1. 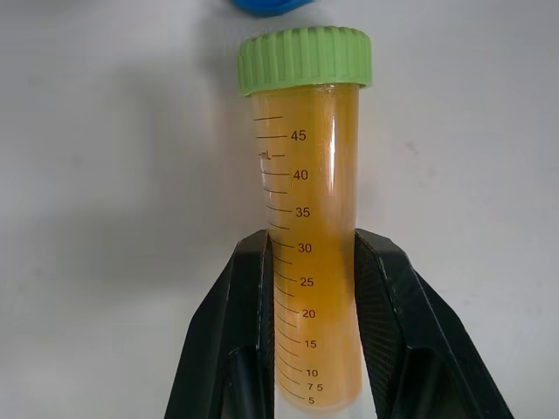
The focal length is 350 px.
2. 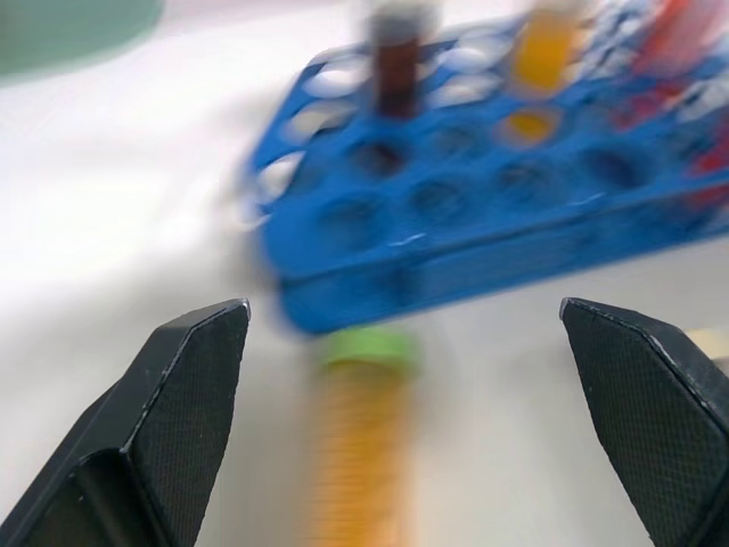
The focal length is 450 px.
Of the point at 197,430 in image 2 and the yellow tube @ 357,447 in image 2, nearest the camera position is the point at 197,430 in image 2.
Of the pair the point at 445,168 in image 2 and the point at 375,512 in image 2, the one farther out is the point at 445,168 in image 2.
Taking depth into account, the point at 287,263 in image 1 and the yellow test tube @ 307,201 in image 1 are 19 mm apart.
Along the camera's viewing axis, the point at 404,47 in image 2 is 171 mm out.
